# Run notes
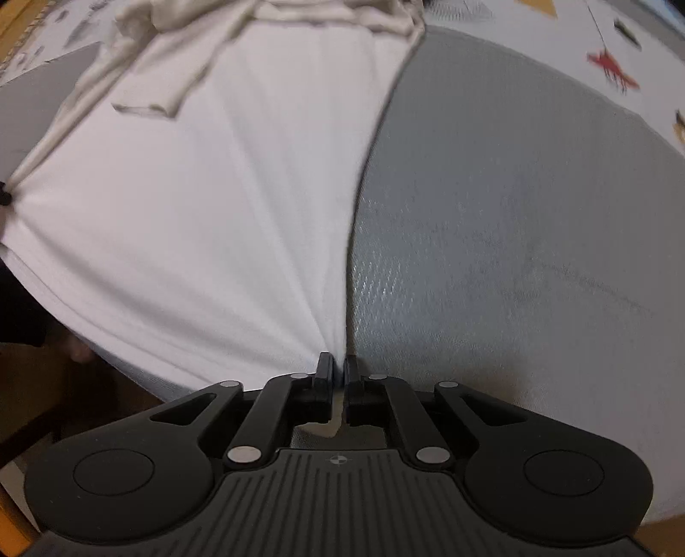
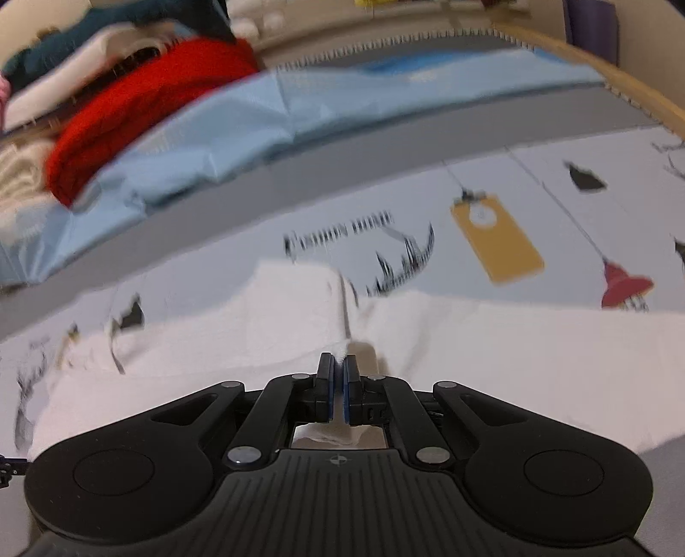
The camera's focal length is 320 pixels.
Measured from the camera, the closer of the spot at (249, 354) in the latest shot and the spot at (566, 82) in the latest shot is the spot at (249, 354) in the latest shot.
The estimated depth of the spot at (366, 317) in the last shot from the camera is 0.27 meters.
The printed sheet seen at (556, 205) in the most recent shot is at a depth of 0.29 meters.
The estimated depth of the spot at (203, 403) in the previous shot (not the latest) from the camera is 0.08 meters.
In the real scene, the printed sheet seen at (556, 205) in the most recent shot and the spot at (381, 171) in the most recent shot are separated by 0.22 meters, point to point.
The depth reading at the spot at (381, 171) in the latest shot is 0.39 meters.
